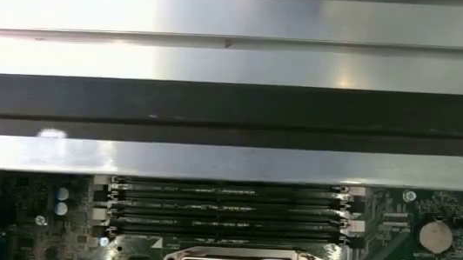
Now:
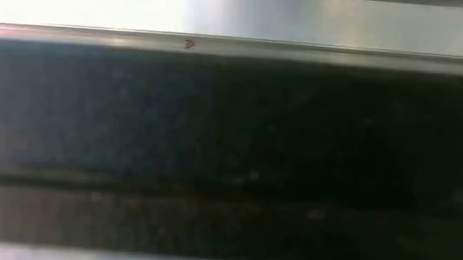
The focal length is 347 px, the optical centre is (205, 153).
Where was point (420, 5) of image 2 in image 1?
[421, 5]
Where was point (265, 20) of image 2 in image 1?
[291, 22]
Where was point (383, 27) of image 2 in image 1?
[390, 24]
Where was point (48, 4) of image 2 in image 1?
[110, 14]
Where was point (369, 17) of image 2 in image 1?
[378, 17]
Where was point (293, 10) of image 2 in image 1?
[315, 13]
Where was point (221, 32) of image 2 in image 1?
[255, 33]
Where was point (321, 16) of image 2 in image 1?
[338, 17]
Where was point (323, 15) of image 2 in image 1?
[340, 16]
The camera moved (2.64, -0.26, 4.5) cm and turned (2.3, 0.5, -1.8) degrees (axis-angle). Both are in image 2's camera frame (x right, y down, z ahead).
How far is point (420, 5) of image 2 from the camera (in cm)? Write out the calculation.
Match in image 1: (421, 5)
Lens distortion: small
Corrected for the turn = (421, 5) rotated by (-2.3, -0.5, 1.8) degrees = (418, 29)
Shift in y = 29 - 5 = 24 px
Pixels from centre = 29 - 153 = -124 px
Depth = (focal length * move down - pixels from centre * move ahead) / shift = (347 * (-0.26) - (-124) * 4.5) / 24 = (-90.22 - (-558)) / 24 = 467.78 / 24 = 19.5 cm
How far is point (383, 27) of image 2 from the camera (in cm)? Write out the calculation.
Match in image 1: (390, 24)
Lens distortion: small
Corrected for the turn = (390, 24) rotated by (-2.3, -0.5, 1.8) degrees = (387, 46)
Shift in y = 46 - 27 = 19 px
Pixels from centre = 46 - 153 = -107 px
Depth = (focal length * move down - pixels from centre * move ahead) / shift = (347 * (-0.26) - (-107) * 4.5) / 19 = (-90.22 - (-481.5)) / 19 = 391.28 / 19 = 20.6 cm
